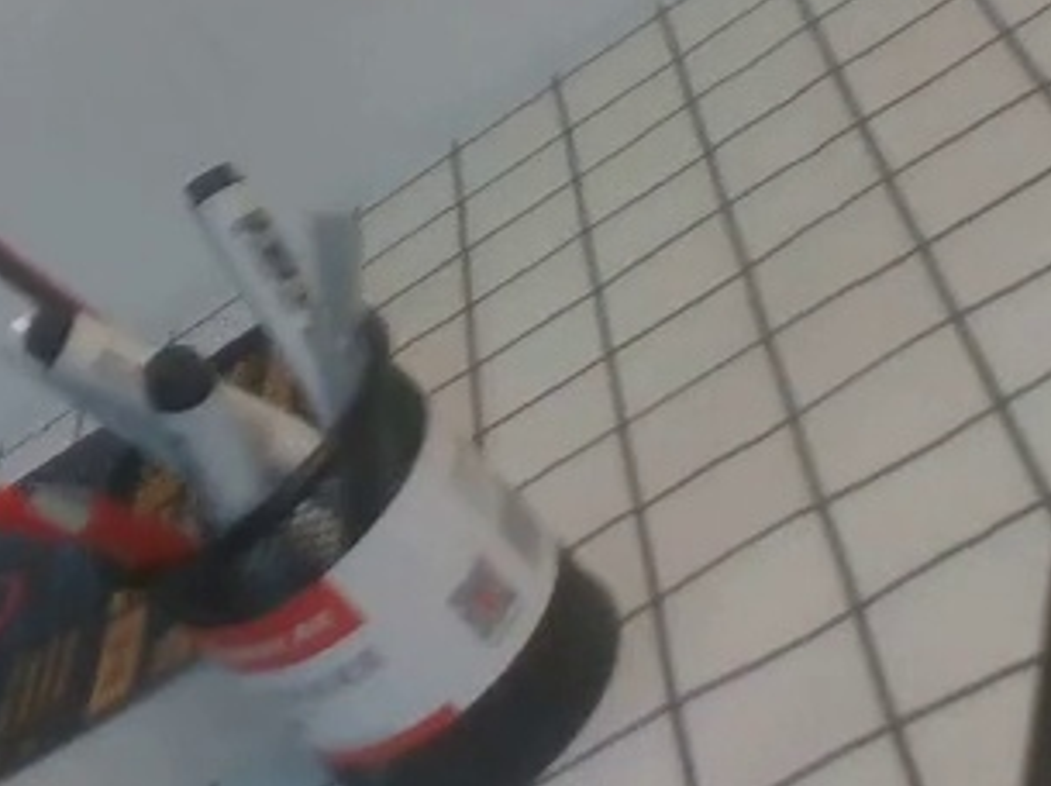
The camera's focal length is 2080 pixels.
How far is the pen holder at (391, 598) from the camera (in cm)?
48.0
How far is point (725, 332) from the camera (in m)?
0.57
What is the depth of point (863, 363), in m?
0.52
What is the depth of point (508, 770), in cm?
48.2
